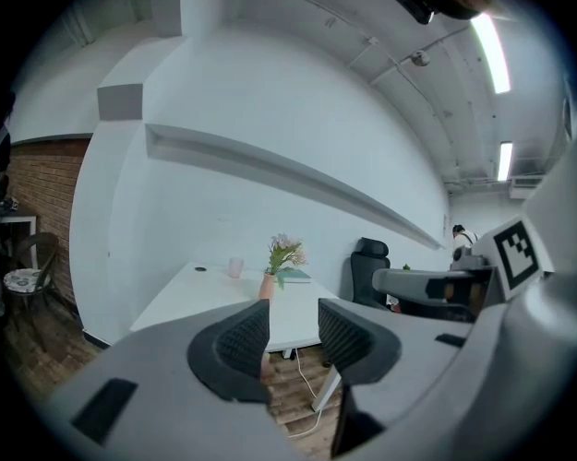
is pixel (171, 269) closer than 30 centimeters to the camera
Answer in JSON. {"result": false}
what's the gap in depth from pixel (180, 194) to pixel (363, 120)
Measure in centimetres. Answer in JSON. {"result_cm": 30.9}
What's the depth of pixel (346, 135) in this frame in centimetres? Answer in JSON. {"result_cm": 93.1}
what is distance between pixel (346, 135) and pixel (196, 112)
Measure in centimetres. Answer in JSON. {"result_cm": 105.8}
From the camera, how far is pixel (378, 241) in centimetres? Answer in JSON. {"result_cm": 121.9}
